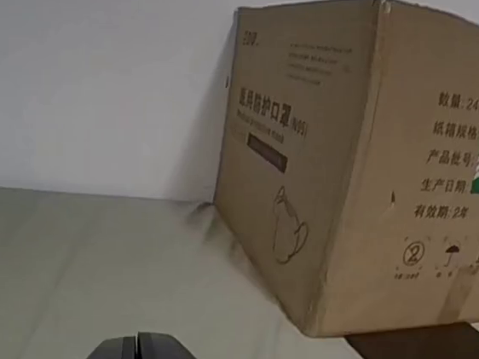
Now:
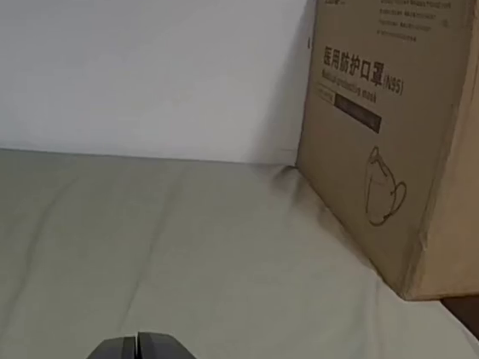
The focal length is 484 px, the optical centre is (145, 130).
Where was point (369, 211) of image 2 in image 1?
[275, 250]
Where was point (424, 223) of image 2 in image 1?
[324, 263]
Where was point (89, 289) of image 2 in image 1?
out of view
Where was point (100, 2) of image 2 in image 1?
[22, 38]
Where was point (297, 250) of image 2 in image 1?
[201, 287]
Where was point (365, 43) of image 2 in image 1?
[275, 85]
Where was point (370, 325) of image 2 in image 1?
out of view
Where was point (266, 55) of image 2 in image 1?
[184, 93]
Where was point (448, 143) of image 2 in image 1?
[346, 186]
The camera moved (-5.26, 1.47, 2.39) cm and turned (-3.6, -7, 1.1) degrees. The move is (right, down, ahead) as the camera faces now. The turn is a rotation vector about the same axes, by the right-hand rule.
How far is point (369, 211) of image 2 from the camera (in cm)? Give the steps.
Match in image 1: (275, 250)
Lens distortion: too large to triangulate
Estimated depth: about 76.7 cm
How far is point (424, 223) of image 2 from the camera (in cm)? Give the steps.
Match in image 1: (324, 263)
Lens distortion: too large to triangulate
Estimated depth: about 59.6 cm
